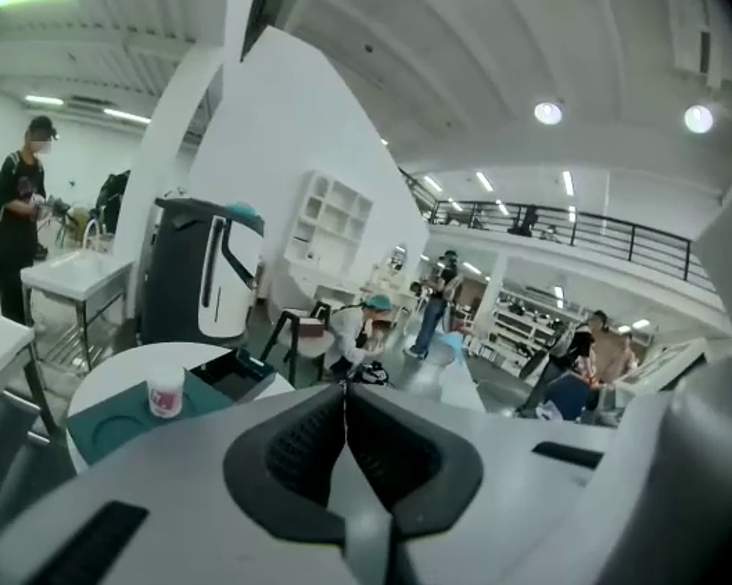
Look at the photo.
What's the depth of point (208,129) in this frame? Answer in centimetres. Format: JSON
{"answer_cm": 175.2}
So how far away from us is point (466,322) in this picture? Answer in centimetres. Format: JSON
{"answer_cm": 515.8}
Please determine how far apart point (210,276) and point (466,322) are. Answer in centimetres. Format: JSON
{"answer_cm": 546.4}
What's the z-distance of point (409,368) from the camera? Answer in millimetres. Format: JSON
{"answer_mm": 3016}
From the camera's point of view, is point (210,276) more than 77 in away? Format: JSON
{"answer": false}
